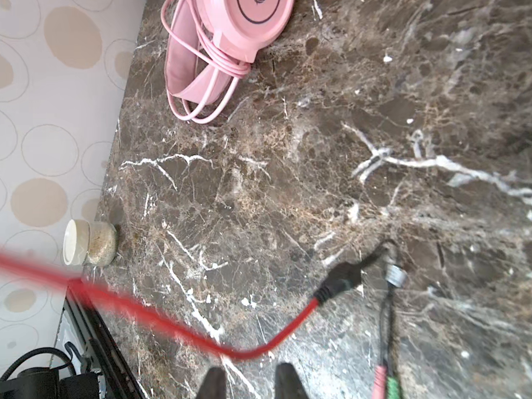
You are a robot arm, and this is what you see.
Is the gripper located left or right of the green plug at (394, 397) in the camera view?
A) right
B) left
B
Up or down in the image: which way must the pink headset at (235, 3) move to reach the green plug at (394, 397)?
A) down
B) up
A
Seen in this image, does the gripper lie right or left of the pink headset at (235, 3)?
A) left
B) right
B
